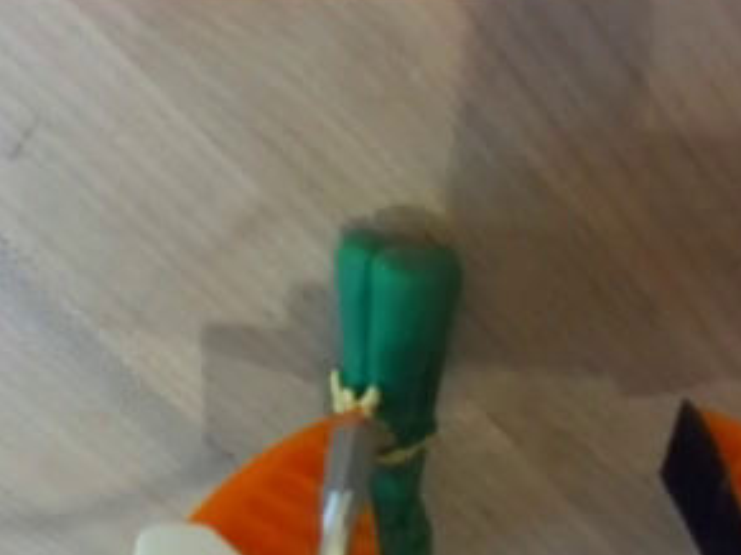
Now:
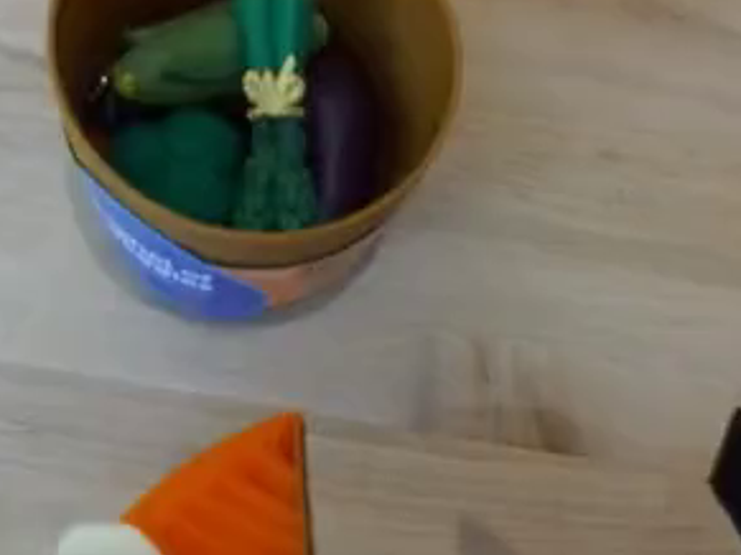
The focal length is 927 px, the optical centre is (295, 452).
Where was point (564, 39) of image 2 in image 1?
out of view
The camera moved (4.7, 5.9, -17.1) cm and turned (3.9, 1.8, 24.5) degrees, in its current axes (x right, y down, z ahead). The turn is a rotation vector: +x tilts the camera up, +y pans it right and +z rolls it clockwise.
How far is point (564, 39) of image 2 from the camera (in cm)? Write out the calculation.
In image 1: out of view, so can't triangulate
Estimated depth ≈ 34.5 cm
